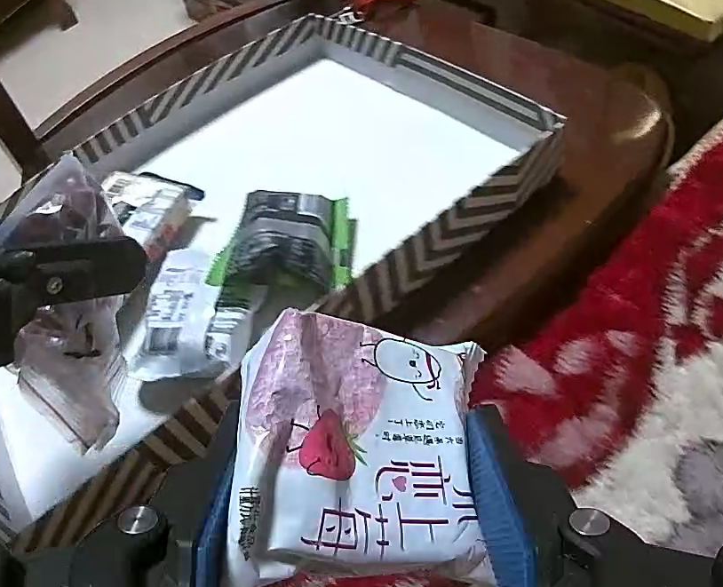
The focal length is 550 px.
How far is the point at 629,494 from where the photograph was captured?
0.185 meters

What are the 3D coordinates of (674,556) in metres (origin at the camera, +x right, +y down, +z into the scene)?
(0.052, 0.044, 0.072)

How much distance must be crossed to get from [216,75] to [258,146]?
0.073 meters

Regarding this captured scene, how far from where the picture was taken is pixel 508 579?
7.7 centimetres

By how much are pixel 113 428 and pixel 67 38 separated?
200.8 centimetres

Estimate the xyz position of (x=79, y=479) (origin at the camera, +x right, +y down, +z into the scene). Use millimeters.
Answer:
(-129, 86, 217)

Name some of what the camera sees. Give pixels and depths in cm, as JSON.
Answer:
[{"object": "pillowy white-and-pink strawberry snack packet", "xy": [359, 464], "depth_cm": 9.6}]

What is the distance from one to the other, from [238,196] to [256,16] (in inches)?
10.82

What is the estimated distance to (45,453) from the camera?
0.744ft

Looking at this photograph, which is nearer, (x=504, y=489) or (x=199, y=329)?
(x=504, y=489)

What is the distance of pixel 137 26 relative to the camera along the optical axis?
1549 mm

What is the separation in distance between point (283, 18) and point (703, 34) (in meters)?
0.388

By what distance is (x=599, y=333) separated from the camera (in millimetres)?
244

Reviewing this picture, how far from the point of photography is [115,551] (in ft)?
0.224

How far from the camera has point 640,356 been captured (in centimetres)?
23.0

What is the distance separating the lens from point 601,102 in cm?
31.8

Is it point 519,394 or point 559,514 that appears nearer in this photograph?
point 559,514

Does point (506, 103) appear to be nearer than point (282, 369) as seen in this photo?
No
